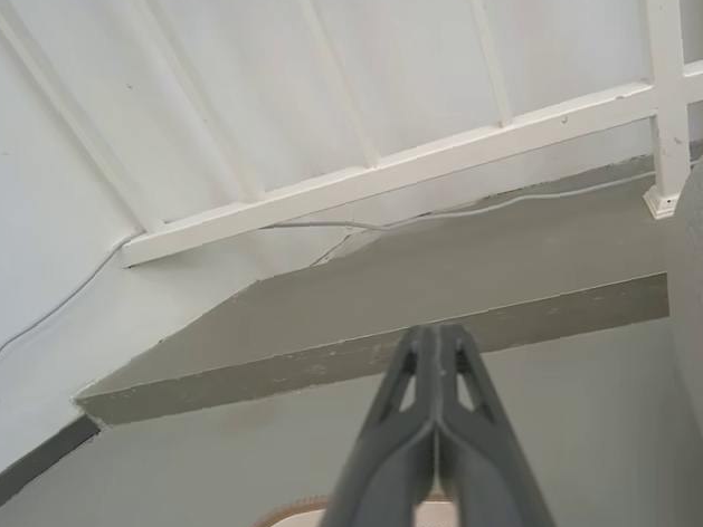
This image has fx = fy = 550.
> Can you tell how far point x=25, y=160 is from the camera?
84.3 cm or so.
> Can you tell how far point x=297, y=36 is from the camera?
92.4 cm or so.
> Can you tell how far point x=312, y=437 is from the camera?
75.0 cm or so.
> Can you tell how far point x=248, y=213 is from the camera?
85.3 cm or so.
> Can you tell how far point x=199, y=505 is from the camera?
73.5 cm or so.
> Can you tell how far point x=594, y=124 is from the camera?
67.5 cm or so.
